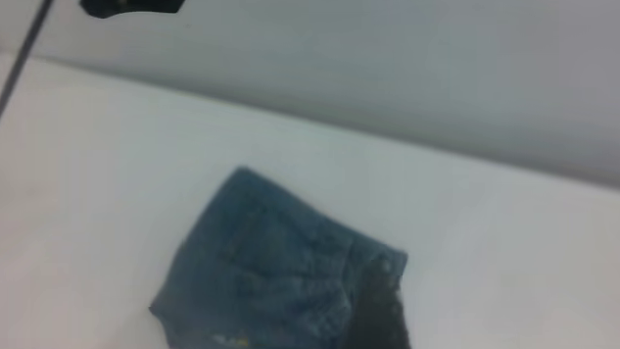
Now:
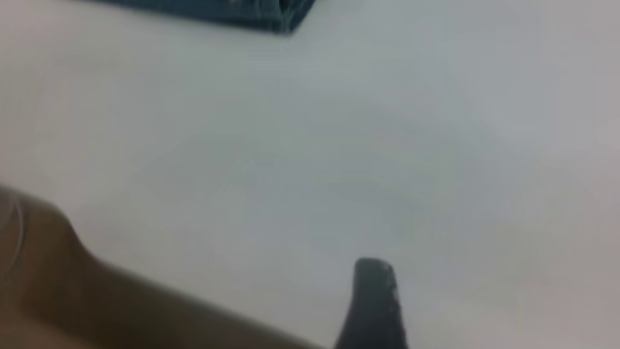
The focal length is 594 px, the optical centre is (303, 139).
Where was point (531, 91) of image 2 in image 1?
out of view
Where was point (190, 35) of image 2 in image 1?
out of view
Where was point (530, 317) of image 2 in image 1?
out of view
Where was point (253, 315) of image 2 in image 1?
out of view
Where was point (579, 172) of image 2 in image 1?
out of view
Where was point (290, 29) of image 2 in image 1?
out of view
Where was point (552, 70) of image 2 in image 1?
out of view
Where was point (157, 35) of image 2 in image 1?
out of view
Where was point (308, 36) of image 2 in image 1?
out of view
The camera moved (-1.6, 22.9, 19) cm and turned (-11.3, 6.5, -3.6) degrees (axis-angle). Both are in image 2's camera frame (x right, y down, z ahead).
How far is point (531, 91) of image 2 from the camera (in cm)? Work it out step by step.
Same point in image 1: out of view, so can't triangulate
Depth ≈ 49.5 cm
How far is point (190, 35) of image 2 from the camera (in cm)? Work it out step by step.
Same point in image 1: out of view, so can't triangulate
Depth ≈ 52.6 cm
